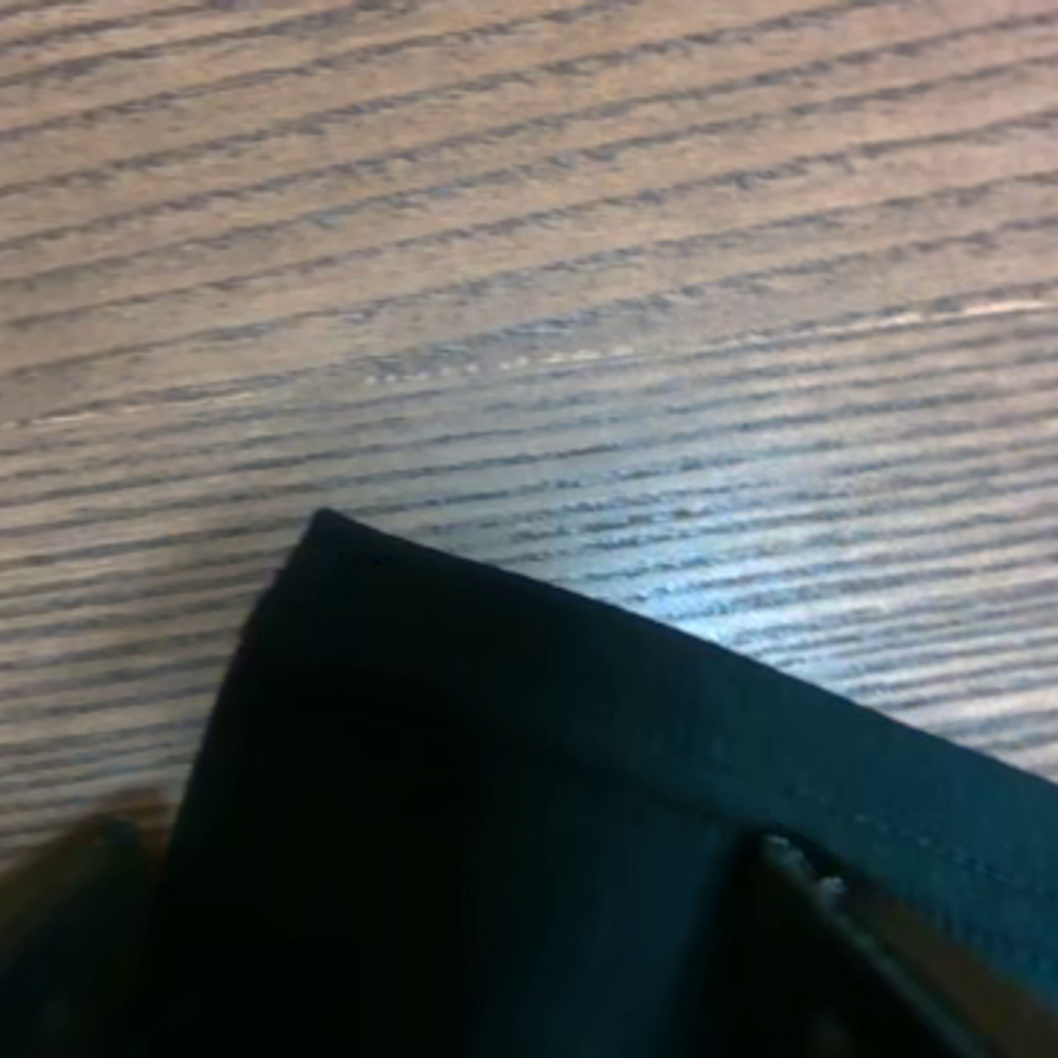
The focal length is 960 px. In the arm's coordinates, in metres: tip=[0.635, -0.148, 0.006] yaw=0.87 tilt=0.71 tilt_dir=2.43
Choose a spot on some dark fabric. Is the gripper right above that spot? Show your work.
Dark fabric: pixel (498, 762)
Where the gripper would land: (443, 868)
Error right in the picture: about 0.005 m
Error up in the picture: about 0.011 m
Picture right, in the arm's axes = (cos(yaw), sin(yaw)) = (cos(0.87), sin(0.87)) = (0.645, 0.764)
Picture up, in the arm's axes = (-sin(yaw), cos(yaw)) = (-0.764, 0.645)
Move = error right * picture right + error up * picture up = 0.005 * (0.645, 0.764) + 0.011 * (-0.764, 0.645) = (-0.005, 0.011) m
Target = tip + move = (0.635, -0.148) + (-0.005, 0.011) = (0.630, -0.137) m
Length of the move = sqrt((-0.005)^2 + 0.011^2) = 0.012 m
Lined up (within 0.02 m)? 0.012 < 0.02, so yes
